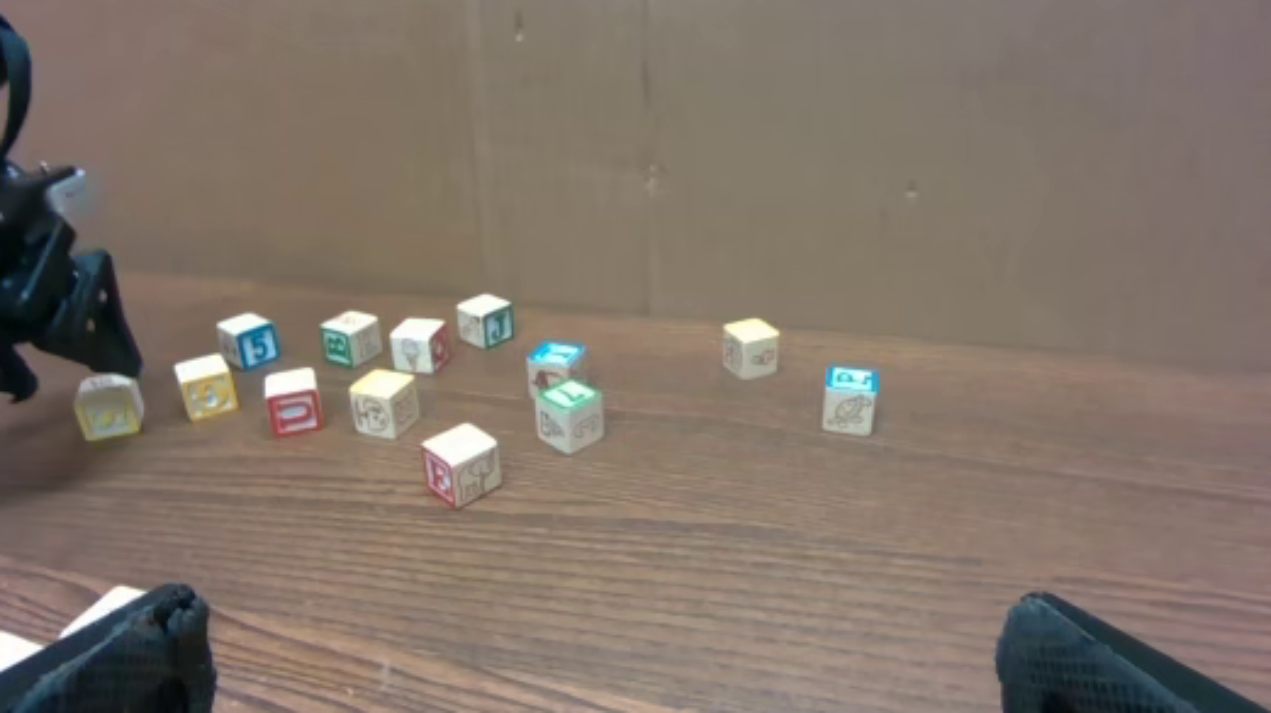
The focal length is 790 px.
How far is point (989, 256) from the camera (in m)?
0.56
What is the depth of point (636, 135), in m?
0.59
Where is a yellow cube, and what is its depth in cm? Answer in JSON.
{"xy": [108, 402], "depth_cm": 49.0}
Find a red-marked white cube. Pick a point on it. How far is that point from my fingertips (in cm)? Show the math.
Where the fingertips would meet: pixel (621, 630), depth ≈ 9.5 cm
Red-marked white cube: pixel (293, 395), depth ≈ 48.5 cm
Forward = object depth − fingertip depth = 48.5 − 9.5 = 39.0 cm
Right of the fingertips ≈ -20.3 cm
Down from the fingertips ≈ -0.1 cm
Straight-line distance = √(forward² + right² + down²) = √(39.0² + (-20.3)² + (-0.1)²) = 44.0 cm
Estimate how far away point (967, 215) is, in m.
0.55
